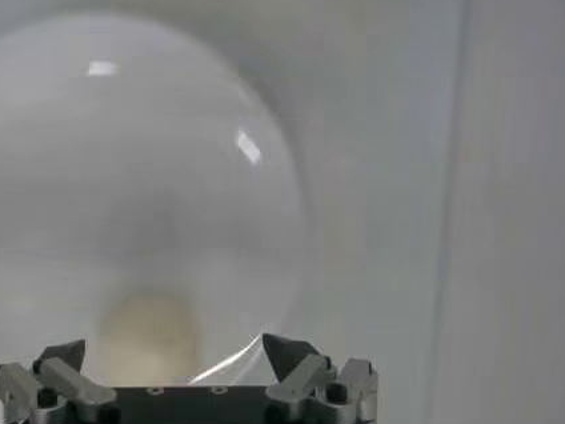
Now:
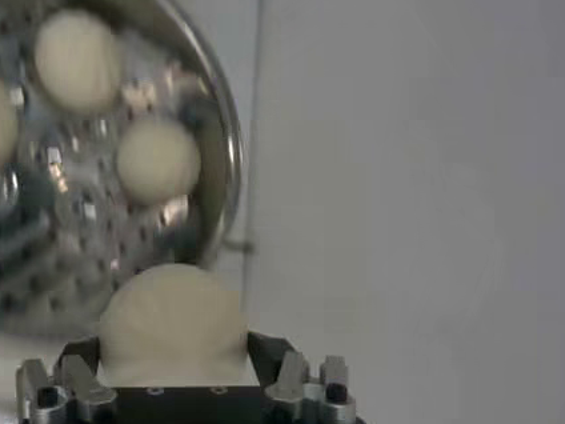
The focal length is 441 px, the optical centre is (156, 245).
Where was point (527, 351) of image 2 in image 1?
out of view
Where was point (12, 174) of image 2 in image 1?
out of view
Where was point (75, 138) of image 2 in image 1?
out of view
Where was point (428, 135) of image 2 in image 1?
out of view
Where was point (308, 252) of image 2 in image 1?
out of view
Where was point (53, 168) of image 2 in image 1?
out of view
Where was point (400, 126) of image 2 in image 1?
out of view
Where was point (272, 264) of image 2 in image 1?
out of view
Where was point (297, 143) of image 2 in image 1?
out of view
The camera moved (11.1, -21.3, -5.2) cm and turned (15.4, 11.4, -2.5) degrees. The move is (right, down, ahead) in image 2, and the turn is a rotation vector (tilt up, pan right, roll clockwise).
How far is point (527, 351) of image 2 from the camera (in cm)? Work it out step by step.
Match in image 1: out of view, so can't triangulate
Depth by eye ≈ 31.5 cm
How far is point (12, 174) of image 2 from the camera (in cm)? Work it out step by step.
Match in image 1: out of view, so can't triangulate
Depth by eye ≈ 34.2 cm
